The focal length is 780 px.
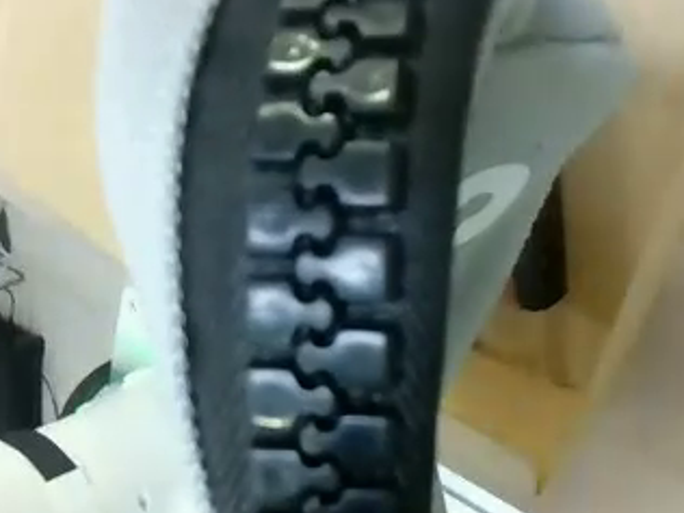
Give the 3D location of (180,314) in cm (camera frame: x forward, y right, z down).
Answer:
(7.2, -1.5, 0.5)

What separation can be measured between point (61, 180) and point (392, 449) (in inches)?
11.98

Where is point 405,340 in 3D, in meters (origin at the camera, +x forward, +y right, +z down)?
(0.068, 0.006, 0.007)

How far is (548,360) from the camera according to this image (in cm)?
30.9

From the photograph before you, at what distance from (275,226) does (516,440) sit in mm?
195

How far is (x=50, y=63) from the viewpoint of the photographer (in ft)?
1.096

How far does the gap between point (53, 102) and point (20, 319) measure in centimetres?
185.3

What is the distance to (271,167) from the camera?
6.4 cm

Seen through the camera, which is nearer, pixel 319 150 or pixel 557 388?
pixel 319 150

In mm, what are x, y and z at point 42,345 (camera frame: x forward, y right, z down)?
(1981, -807, 236)

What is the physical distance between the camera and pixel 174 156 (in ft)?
0.225

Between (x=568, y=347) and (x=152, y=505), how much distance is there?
0.310 m

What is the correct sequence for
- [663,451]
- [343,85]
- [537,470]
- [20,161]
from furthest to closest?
[20,161], [663,451], [537,470], [343,85]

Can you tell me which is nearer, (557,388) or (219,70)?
(219,70)

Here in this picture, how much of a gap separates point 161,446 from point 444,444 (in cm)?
31.0

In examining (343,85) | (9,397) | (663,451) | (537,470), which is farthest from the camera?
(9,397)

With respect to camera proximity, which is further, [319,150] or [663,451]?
[663,451]

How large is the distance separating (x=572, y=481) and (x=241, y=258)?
0.289m

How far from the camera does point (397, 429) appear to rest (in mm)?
71

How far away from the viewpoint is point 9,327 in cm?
201.2

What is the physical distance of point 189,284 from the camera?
2.77 inches

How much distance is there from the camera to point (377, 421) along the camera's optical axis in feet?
0.230

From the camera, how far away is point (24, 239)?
1.939 m
